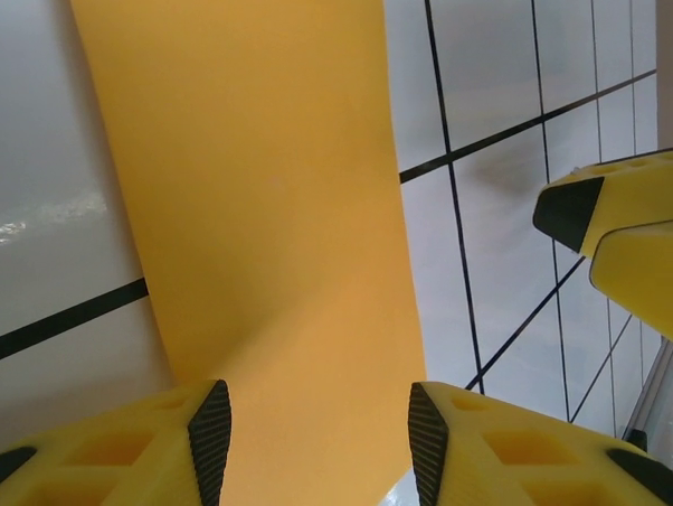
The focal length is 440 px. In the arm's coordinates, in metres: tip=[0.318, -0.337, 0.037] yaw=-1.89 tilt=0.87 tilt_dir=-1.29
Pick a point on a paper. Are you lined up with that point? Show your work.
Paper: at (261, 193)
Going straight down, the gripper lands at: (244, 371)
Gap right in the image ≈ 0.005 m
Gap up in the image ≈ 0.047 m
Image right, in the arm's axes = (cos(yaw), sin(yaw)) = (cos(-1.89), sin(-1.89)) = (-0.314, -0.949)
Image up, in the arm's axes = (-sin(yaw), cos(yaw)) = (0.949, -0.314)
Move = gap right * image right + gap up * image up = 0.005 * (-0.314, -0.949) + 0.047 * (0.949, -0.314) = (0.043, -0.020) m
Goal = tip + move = (0.318, -0.337) + (0.043, -0.020) = (0.361, -0.357) m
Distance to move = sqrt(0.043^2 + (-0.020)^2) = 0.047 m
Lined up (within 0.02 m)? 0.047 >= 0.02, so no
